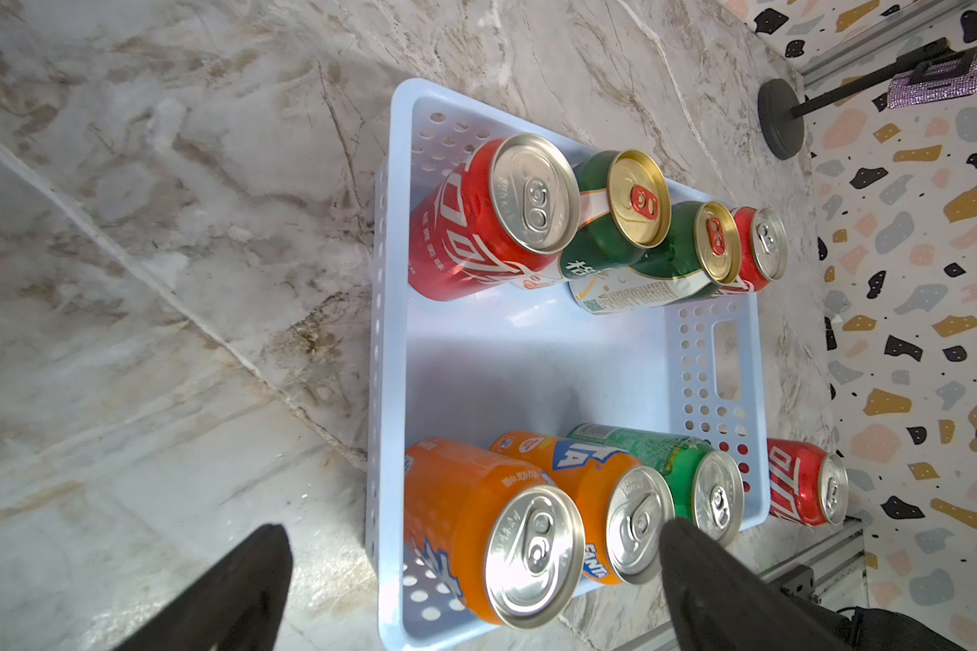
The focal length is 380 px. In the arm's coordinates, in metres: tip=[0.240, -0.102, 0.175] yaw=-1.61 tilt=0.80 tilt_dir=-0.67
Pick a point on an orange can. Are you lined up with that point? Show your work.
Orange can: pixel (493, 526)
Where the gripper would land if it went straight down: (374, 474)
Offset right in the image ~ 0.038 m
Offset up in the image ~ -0.016 m
Image right, in the arm's axes = (cos(yaw), sin(yaw)) = (cos(-1.61), sin(-1.61)) = (-0.039, -0.999)
Image up, in the arm's axes = (-sin(yaw), cos(yaw)) = (0.999, -0.039)
Move = offset right * image right + offset up * image up = 0.038 * (-0.039, -0.999) + (-0.016) * (0.999, -0.039) = (-0.017, -0.037) m
New position = tip + move = (0.240, -0.102) + (-0.017, -0.037) = (0.223, -0.139) m
Distance to move = sqrt((-0.017)**2 + (-0.037)**2) = 0.041 m
Lined up (within 0.02 m)? 0.041 >= 0.02, so no
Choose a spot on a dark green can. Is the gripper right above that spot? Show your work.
Dark green can: pixel (623, 184)
Where the gripper would land if it went straight down: (374, 474)
Offset right in the image ~ 0.123 m
Offset up in the image ~ 0.139 m
Image right, in the arm's axes = (cos(yaw), sin(yaw)) = (cos(-1.61), sin(-1.61)) = (-0.039, -0.999)
Image up, in the arm's axes = (-sin(yaw), cos(yaw)) = (0.999, -0.039)
Move = offset right * image right + offset up * image up = 0.123 * (-0.039, -0.999) + 0.139 * (0.999, -0.039) = (0.134, -0.128) m
New position = tip + move = (0.240, -0.102) + (0.134, -0.128) = (0.374, -0.230) m
Distance to move = sqrt(0.134**2 + (-0.128)**2) = 0.185 m
Lined up (within 0.02 m)? 0.185 >= 0.02, so no
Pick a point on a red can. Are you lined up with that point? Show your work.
Red can: pixel (497, 222)
Where the gripper would land if it went straight down: (374, 474)
Offset right in the image ~ 0.040 m
Offset up in the image ~ 0.102 m
Image right, in the arm's axes = (cos(yaw), sin(yaw)) = (cos(-1.61), sin(-1.61)) = (-0.039, -0.999)
Image up, in the arm's axes = (-sin(yaw), cos(yaw)) = (0.999, -0.039)
Move = offset right * image right + offset up * image up = 0.040 * (-0.039, -0.999) + 0.102 * (0.999, -0.039) = (0.100, -0.044) m
New position = tip + move = (0.240, -0.102) + (0.100, -0.044) = (0.340, -0.146) m
Distance to move = sqrt(0.100**2 + (-0.044)**2) = 0.109 m
Lined up (within 0.02 m)? 0.109 >= 0.02, so no
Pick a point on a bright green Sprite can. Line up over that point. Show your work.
Bright green Sprite can: pixel (698, 471)
Where the gripper would land if it went straight down: (374, 474)
Offset right in the image ~ 0.182 m
Offset up in the image ~ -0.012 m
Image right, in the arm's axes = (cos(yaw), sin(yaw)) = (cos(-1.61), sin(-1.61)) = (-0.039, -0.999)
Image up, in the arm's axes = (-sin(yaw), cos(yaw)) = (0.999, -0.039)
Move = offset right * image right + offset up * image up = 0.182 * (-0.039, -0.999) + (-0.012) * (0.999, -0.039) = (-0.019, -0.181) m
New position = tip + move = (0.240, -0.102) + (-0.019, -0.181) = (0.221, -0.283) m
Distance to move = sqrt((-0.019)**2 + (-0.181)**2) = 0.182 m
Already lined up (within 0.02 m)? 0.182 >= 0.02, so no
